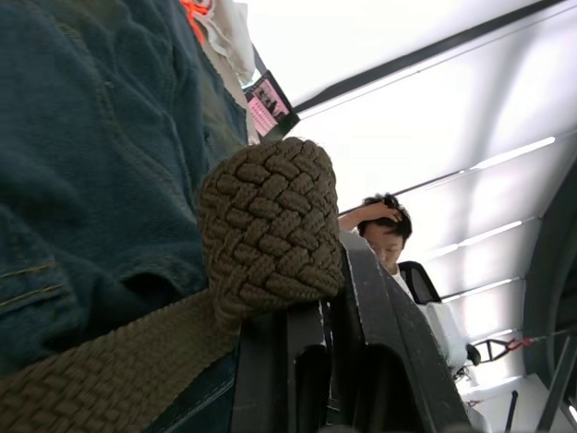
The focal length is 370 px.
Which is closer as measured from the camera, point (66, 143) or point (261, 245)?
point (261, 245)

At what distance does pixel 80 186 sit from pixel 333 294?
17.1cm

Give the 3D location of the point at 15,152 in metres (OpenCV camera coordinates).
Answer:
(-0.117, -0.027, 0.155)

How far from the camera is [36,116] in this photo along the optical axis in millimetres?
174

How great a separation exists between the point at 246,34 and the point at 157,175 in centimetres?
57.0

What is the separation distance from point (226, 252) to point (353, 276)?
0.97 inches

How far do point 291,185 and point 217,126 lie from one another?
385 millimetres

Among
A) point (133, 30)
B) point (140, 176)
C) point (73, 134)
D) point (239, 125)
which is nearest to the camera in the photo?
point (73, 134)

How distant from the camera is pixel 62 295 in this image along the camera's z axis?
0.429 ft

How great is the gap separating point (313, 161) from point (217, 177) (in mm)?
20

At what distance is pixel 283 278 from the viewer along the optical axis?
0.065 m

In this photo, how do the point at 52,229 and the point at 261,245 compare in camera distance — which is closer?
the point at 261,245

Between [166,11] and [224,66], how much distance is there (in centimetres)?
30.5

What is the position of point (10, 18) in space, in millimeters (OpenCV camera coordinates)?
(-136, -97, 177)

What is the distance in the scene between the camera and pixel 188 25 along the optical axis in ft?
1.577

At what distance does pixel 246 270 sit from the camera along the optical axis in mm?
66

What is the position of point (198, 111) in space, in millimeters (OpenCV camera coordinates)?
(-88, -104, 358)

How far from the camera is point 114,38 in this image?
265 millimetres

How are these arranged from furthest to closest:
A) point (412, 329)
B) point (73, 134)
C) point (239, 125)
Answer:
point (239, 125) → point (73, 134) → point (412, 329)

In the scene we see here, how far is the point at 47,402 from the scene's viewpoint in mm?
76

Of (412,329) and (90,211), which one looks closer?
(412,329)

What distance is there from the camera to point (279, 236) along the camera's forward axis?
0.068m

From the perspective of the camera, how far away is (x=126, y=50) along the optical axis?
0.899ft
